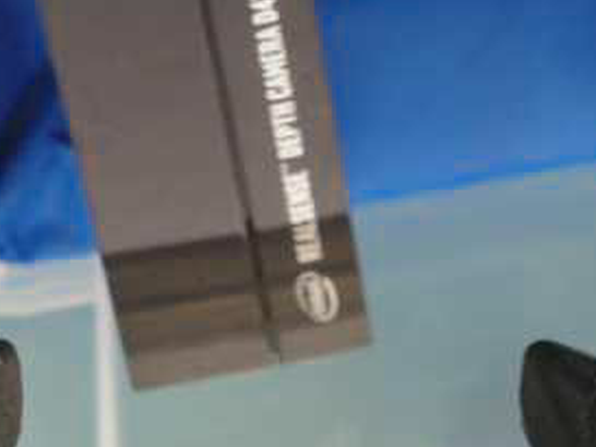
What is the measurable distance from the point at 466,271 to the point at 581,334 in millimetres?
44

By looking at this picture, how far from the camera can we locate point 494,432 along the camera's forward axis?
28.5 centimetres

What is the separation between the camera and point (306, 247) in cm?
29.6

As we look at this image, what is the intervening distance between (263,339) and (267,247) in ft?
0.070

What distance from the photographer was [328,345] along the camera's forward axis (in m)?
0.304

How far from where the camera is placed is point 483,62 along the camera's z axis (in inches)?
15.22

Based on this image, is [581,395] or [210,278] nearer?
[581,395]

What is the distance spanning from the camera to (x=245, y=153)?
0.288 meters

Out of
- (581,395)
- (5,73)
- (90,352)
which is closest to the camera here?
(581,395)

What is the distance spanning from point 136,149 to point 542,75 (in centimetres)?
14.6

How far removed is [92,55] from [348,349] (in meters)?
0.085

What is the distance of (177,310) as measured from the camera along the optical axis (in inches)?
11.72

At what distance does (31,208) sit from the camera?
1.248 feet

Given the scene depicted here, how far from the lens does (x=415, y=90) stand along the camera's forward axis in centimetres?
38.7

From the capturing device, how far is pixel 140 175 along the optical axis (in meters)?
0.287

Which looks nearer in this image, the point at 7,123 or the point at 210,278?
the point at 210,278

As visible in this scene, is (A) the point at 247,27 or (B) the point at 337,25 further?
(B) the point at 337,25

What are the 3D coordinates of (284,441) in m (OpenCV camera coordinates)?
(-0.003, 0.046, 0.290)

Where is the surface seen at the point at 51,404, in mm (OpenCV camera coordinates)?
(-57, 42, 317)

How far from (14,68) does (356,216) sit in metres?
0.102

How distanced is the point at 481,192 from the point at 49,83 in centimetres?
12.3

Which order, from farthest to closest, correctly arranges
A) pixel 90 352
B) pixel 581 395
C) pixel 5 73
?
pixel 5 73, pixel 90 352, pixel 581 395

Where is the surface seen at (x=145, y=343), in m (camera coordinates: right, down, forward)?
(-0.033, 0.026, 0.299)
